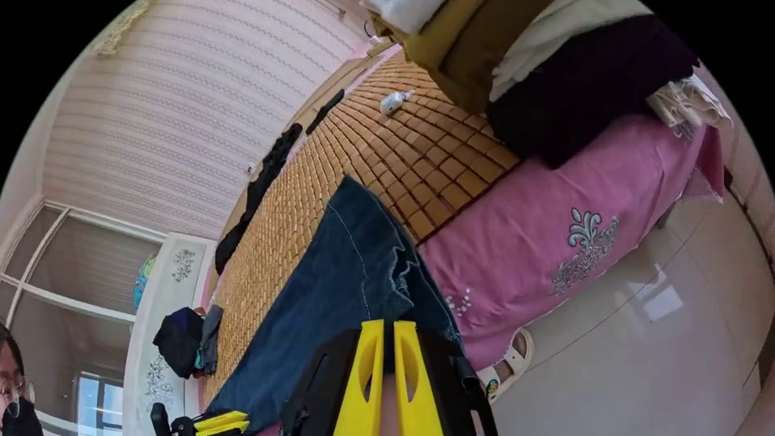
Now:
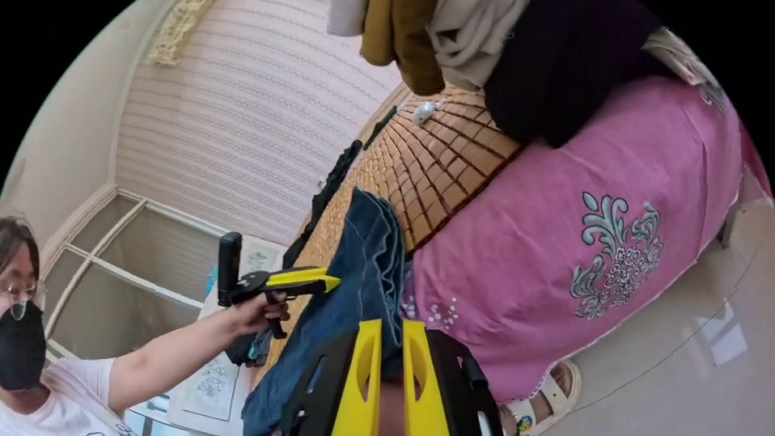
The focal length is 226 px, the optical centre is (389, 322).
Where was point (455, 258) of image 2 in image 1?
[469, 255]
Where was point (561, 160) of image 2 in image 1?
[557, 181]
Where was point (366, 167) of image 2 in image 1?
[316, 152]
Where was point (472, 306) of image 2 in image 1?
[483, 296]
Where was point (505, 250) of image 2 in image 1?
[512, 250]
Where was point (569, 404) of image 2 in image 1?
[525, 364]
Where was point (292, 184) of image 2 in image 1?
[220, 172]
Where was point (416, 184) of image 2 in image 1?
[400, 177]
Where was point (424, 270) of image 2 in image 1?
[436, 264]
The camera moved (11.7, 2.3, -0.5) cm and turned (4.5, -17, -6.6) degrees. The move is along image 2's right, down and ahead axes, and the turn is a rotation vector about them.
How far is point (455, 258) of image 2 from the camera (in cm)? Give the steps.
Match in image 1: (469, 255)
Lens distortion: small
Without the rotation = (469, 255) rotated by (-4.5, 17, 6.6) degrees = (561, 279)
Disparity in x = 561 - 455 = 106 px
Pixels from centre = 561 - 389 = 172 px
Depth = (focal length · move right - pixels from centre · move ahead) / disparity = (226 · 11.7 - 172 · (-0.5)) / 106 = (2644.2 - (-86)) / 106 = 2730.2 / 106 = 25.8 cm
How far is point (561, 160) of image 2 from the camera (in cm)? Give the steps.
Match in image 1: (557, 181)
Lens distortion: too large to triangulate
Depth by eye ≈ 15.3 cm
